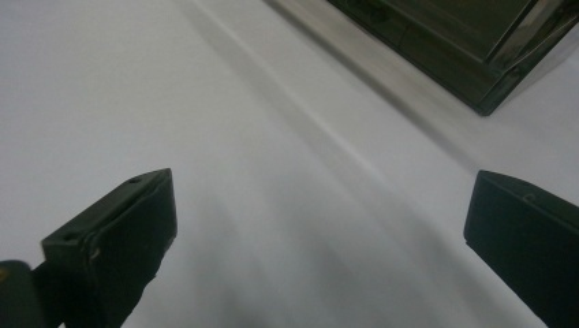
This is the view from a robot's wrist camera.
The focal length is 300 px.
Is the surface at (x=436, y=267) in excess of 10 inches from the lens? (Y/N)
N
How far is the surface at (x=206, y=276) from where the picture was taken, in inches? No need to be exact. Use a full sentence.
The distance between the lens and the surface at (x=206, y=276) is 5 inches.
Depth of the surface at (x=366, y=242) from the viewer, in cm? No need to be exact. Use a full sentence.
The surface at (x=366, y=242) has a depth from the camera of 14 centimetres.
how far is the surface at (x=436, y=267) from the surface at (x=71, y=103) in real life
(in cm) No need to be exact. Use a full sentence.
Measured point to point, the surface at (x=71, y=103) and the surface at (x=436, y=267) are 21 centimetres apart.
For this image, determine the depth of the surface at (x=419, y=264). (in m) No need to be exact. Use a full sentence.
The distance from the camera to the surface at (x=419, y=264) is 0.14 metres.
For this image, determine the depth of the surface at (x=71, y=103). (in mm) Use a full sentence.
The surface at (x=71, y=103) is at a depth of 171 millimetres.
